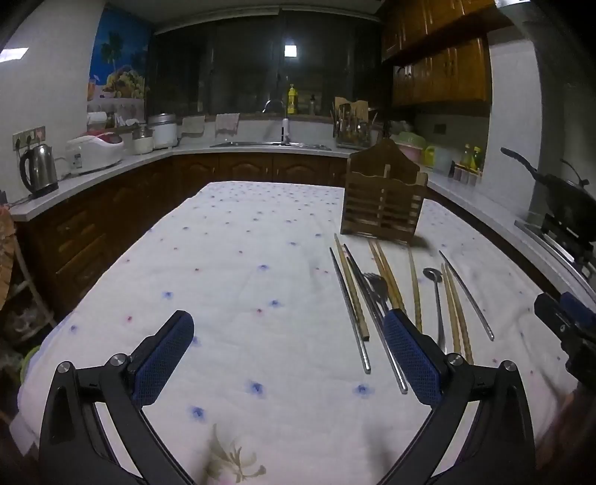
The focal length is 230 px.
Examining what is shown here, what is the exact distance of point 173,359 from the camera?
81mm

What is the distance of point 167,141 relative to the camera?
60.24 inches

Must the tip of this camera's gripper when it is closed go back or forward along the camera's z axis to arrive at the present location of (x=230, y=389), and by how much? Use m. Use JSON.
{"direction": "forward", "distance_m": 0.031}

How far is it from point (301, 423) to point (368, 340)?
11.0cm

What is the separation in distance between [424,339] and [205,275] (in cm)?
30.4

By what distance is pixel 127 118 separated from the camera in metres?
1.45

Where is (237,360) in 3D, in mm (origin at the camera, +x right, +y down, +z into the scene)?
(-46, 106, 189)

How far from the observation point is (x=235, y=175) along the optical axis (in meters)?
1.41

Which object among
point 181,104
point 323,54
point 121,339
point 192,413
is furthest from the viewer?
point 181,104

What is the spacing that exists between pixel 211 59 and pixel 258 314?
2.48 meters

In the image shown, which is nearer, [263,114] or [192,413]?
[192,413]

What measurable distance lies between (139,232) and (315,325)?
116.1 cm

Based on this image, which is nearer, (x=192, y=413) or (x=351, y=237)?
(x=192, y=413)

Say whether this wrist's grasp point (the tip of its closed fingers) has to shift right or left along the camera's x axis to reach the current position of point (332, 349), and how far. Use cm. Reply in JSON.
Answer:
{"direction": "right", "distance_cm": 4.4}

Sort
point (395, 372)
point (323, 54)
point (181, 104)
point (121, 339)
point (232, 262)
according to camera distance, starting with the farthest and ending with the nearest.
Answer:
point (181, 104) → point (323, 54) → point (232, 262) → point (121, 339) → point (395, 372)

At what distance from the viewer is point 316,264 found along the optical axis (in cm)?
35.5

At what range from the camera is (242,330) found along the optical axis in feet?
0.74

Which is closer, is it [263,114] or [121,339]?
[121,339]

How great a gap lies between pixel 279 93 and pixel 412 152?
1275 millimetres

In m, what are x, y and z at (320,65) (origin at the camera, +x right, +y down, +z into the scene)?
(0.310, -1.667, 1.633)

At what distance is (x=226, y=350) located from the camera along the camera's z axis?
201 millimetres

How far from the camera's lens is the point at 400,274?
0.32 metres

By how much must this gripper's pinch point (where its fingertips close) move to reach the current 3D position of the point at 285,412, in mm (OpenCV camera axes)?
(-1, 94, 14)

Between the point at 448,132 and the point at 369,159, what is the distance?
4.921 feet

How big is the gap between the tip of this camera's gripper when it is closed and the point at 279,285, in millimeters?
173

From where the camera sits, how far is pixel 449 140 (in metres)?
1.26

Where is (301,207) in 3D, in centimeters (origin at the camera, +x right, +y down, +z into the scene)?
(3.9, -10.5, 63.6)
